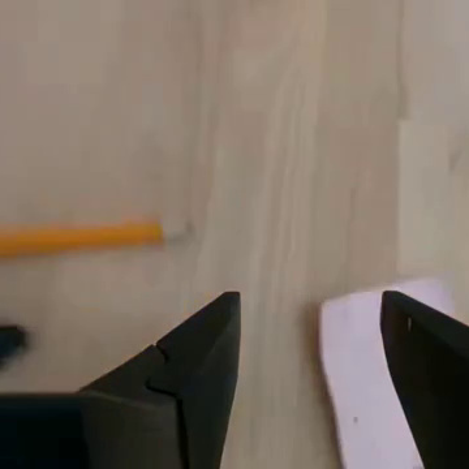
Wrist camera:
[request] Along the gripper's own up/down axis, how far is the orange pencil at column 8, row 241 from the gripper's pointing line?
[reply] The orange pencil at column 8, row 241 is 8 millimetres up.
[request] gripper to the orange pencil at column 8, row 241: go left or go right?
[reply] Left, as far as I can tell.
